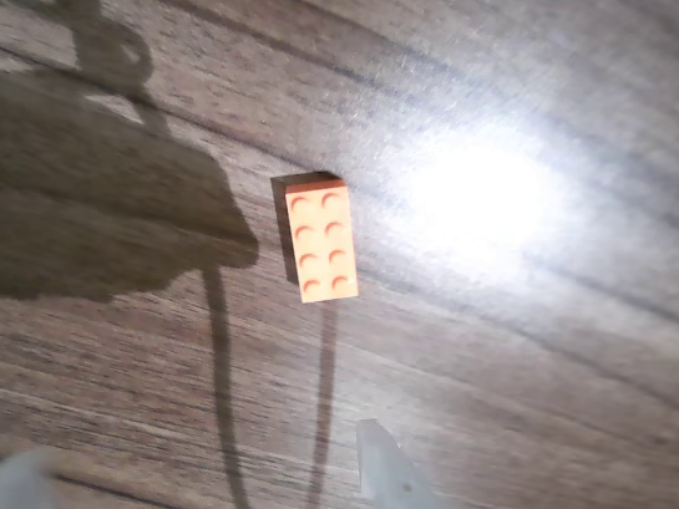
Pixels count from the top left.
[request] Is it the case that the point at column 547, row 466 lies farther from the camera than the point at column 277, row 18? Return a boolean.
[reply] true
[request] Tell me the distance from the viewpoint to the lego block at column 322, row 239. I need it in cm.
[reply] 12.4 cm
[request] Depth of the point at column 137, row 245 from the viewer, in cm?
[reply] 12.7 cm
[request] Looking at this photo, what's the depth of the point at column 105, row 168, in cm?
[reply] 11.9 cm
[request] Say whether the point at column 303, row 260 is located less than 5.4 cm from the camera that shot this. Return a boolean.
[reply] false
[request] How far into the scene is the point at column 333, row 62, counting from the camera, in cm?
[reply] 11.9 cm
